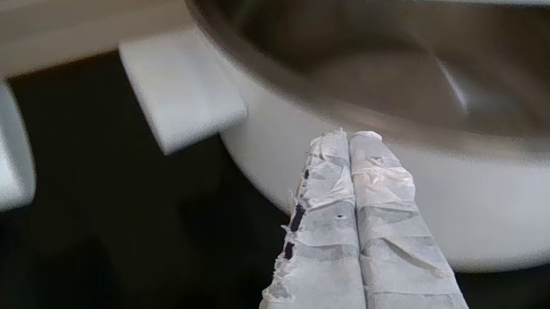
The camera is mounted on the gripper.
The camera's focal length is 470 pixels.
[request] Pixel (130, 291): more than 0.1 m from the lens or not?
[reply] Yes
[request] please estimate depth for pixel (496, 90)
(Unit: m)
[reply] 0.376 m
[request] Which is nearer to us in this shot, pixel (191, 104) or pixel (108, 178)?
[reply] Pixel (191, 104)
[request] please estimate depth for pixel (40, 259)
(Unit: m)
[reply] 0.292 m
[request] Checking: how far is pixel (172, 291) from my camera right now in m?
[reply] 0.274 m
[request] What's the length of the vector from pixel (172, 291) to pixel (146, 64) in m?
[reply] 0.129 m
[request] Range to pixel (146, 64) in m?
[reply] 0.244 m
